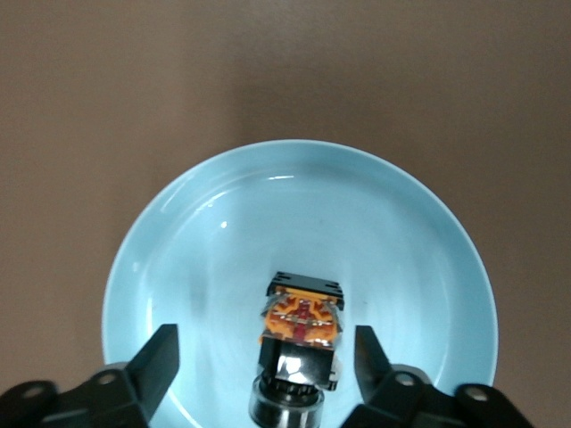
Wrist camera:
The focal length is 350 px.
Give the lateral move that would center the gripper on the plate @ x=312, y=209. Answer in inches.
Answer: right by 0.9 in
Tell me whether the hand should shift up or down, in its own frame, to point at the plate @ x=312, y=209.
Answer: up
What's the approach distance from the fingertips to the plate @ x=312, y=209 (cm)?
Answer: 1.4 cm
